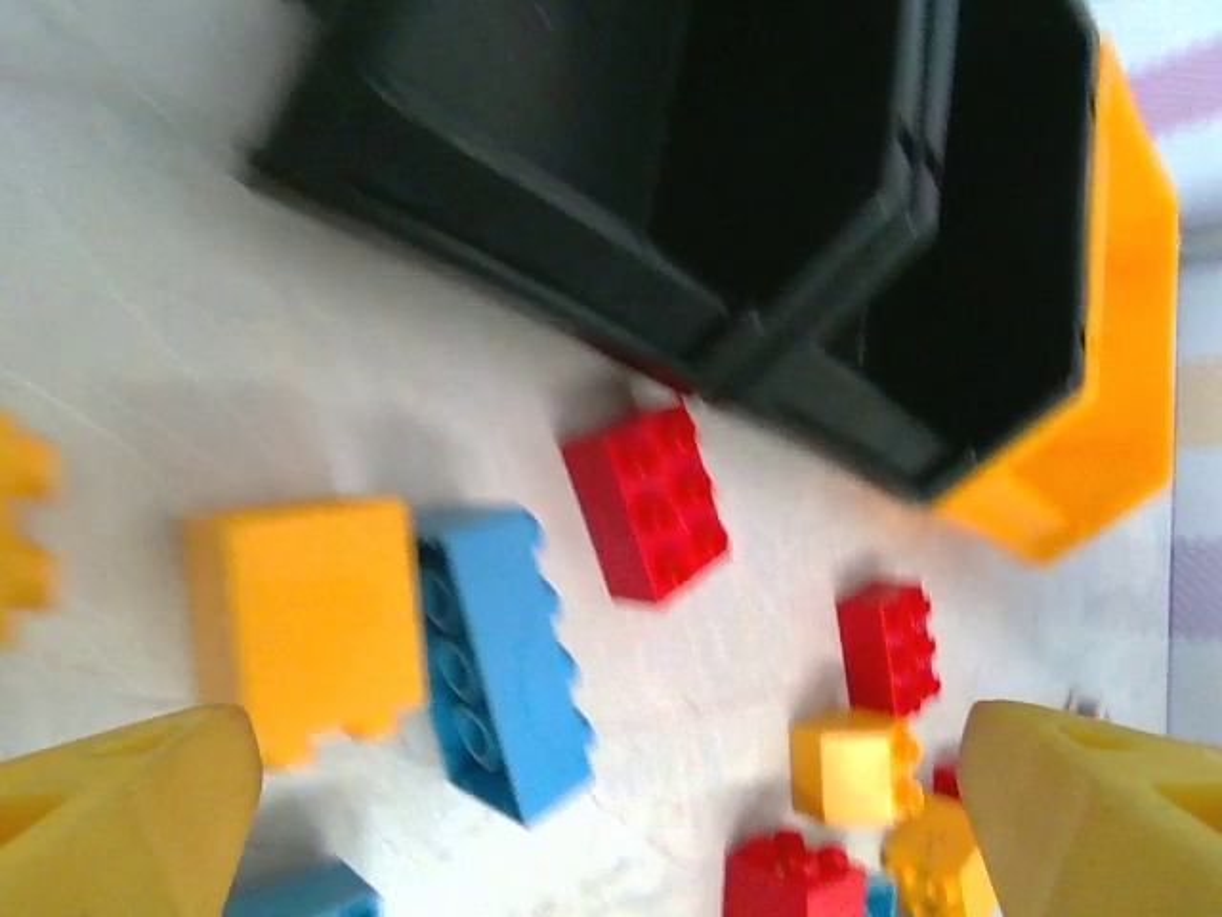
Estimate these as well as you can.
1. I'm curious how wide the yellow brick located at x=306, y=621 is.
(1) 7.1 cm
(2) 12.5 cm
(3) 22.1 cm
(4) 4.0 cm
4
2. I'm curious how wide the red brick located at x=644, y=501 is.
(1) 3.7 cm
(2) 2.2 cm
1
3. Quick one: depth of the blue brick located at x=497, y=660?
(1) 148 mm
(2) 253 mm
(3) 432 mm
1
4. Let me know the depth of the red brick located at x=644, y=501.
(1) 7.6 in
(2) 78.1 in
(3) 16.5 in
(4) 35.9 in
1
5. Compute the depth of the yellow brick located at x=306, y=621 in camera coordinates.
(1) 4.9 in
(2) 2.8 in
1
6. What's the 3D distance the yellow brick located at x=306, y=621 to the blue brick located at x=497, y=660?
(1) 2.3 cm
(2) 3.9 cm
2
